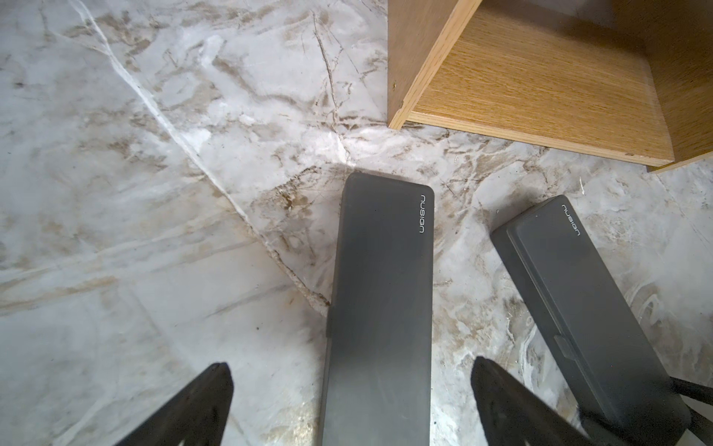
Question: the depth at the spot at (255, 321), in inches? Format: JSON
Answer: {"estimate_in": 6.7}

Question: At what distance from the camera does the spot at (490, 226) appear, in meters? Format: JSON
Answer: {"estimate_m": 0.222}

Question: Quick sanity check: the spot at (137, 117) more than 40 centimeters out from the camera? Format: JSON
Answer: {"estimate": false}

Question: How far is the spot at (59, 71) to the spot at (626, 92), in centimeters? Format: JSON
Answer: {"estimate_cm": 49.7}

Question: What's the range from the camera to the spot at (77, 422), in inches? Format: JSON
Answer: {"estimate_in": 5.5}

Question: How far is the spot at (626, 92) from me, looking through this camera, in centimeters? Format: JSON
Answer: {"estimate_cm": 26.1}

